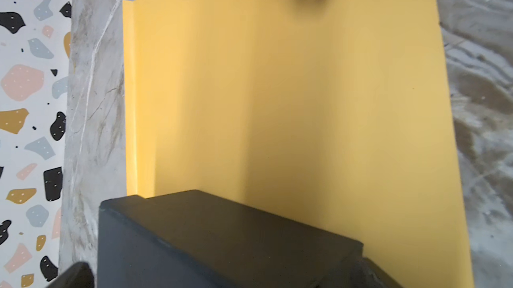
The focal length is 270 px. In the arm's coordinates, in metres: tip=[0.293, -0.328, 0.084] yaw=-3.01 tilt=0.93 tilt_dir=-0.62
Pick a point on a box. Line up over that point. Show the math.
Box: pixel (217, 246)
Where the gripper would land: (223, 273)
Offset right in the image ~ -0.013 m
Offset up in the image ~ 0.004 m
Image right, in the arm's axes = (cos(yaw), sin(yaw)) = (cos(-3.01), sin(-3.01)) = (-0.991, -0.131)
Image up, in the arm's axes = (-sin(yaw), cos(yaw)) = (0.131, -0.991)
Move = offset right * image right + offset up * image up = -0.013 * (-0.991, -0.131) + 0.004 * (0.131, -0.991) = (0.013, -0.002) m
Goal = tip + move = (0.293, -0.328) + (0.013, -0.002) = (0.306, -0.330) m
Distance to move = sqrt(0.013**2 + (-0.002)**2) = 0.013 m
Lined up to begin with (within 0.02 m)? 0.013 < 0.02, so yes
